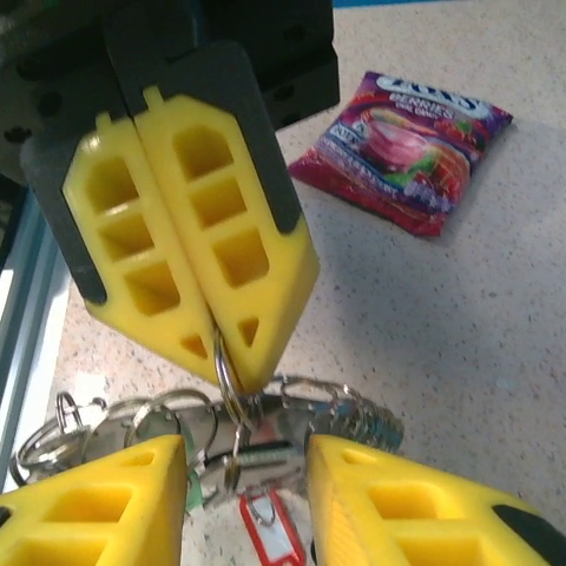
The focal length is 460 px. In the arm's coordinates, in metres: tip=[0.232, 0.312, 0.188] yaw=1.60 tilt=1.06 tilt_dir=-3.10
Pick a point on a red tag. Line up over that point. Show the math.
Red tag: at (268, 525)
Spot straight below the gripper: (255, 545)
Offset right in the image ≈ 0.007 m
Offset up in the image ≈ 0.009 m
Image right, in the arm's axes = (cos(yaw), sin(yaw)) = (cos(1.60), sin(1.60)) = (-0.029, 1.000)
Image up, in the arm's axes = (-sin(yaw), cos(yaw)) = (-1.000, -0.029)
Move = offset right * image right + offset up * image up = 0.007 * (-0.029, 1.000) + 0.009 * (-1.000, -0.029) = (-0.009, 0.007) m
New position = tip + move = (0.232, 0.312) + (-0.009, 0.007) = (0.223, 0.319) m
Distance to move = sqrt((-0.009)^2 + 0.007^2) = 0.011 m
Lined up before moving (within 0.02 m)? 0.011 < 0.02, so yes
